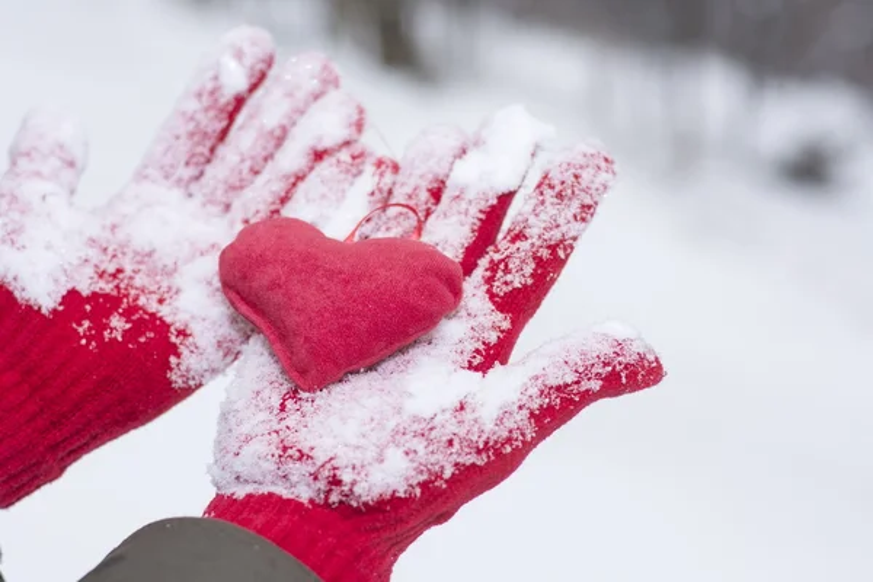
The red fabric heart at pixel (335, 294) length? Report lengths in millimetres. 80
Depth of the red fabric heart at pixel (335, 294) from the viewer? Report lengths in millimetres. 425
